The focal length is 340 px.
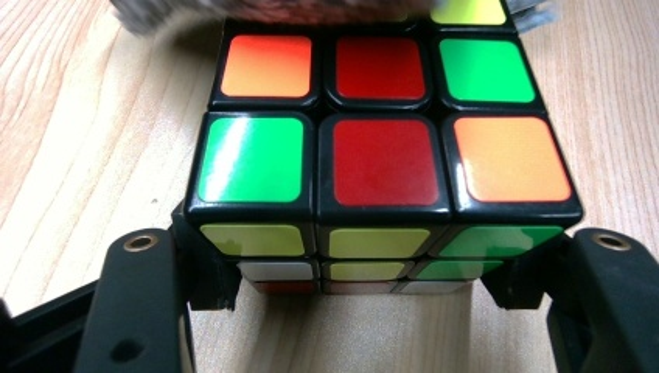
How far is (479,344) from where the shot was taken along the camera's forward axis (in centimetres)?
9.1

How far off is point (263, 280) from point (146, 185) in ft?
0.195

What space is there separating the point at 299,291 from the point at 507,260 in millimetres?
53

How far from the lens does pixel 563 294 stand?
0.209 ft

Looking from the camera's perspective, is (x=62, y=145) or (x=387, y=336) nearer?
(x=387, y=336)

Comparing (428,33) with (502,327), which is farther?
(502,327)

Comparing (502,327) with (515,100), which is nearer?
(515,100)

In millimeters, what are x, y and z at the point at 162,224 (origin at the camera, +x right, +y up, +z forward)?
(-53, -12, 106)

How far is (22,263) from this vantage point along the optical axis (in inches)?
3.94

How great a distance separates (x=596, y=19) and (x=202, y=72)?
174mm

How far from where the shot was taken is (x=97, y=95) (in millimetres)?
129

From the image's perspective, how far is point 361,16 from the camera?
6.8 centimetres

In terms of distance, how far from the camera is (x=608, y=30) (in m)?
0.147

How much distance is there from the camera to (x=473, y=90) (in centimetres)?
6.3

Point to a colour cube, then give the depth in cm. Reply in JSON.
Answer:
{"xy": [380, 156], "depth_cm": 5.7}

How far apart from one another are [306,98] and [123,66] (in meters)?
0.113

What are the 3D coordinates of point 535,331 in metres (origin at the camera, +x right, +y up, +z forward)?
(0.057, -0.040, 0.092)

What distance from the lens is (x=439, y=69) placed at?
65 millimetres
